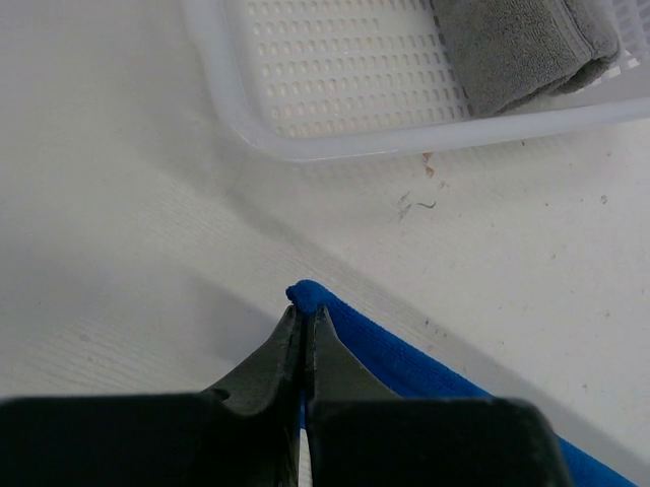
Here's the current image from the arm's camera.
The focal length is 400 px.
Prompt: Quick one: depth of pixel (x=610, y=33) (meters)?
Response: approx. 0.244 meters

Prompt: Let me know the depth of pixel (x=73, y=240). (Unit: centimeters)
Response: approx. 24.1 centimeters

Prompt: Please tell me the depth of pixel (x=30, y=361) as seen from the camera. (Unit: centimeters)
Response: approx. 22.7 centimeters

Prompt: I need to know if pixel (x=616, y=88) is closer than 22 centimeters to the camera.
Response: no

